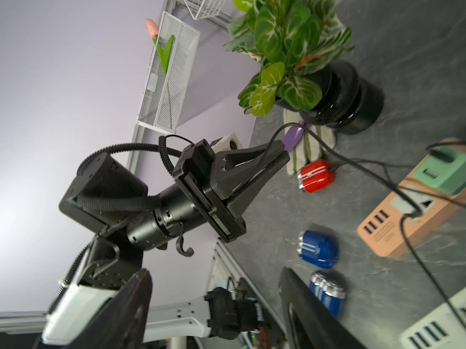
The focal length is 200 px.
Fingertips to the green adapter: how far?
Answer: 26.0 centimetres away.
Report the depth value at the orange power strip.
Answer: It's 27.9 centimetres away.
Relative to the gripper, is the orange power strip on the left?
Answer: no
